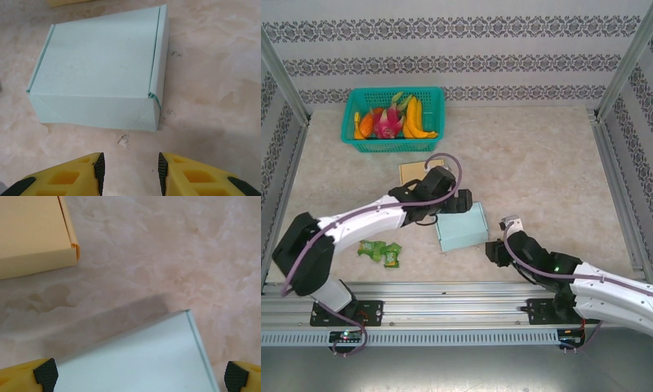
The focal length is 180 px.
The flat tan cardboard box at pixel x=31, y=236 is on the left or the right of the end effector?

left

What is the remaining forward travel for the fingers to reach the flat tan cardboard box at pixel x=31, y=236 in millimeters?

84 millimetres

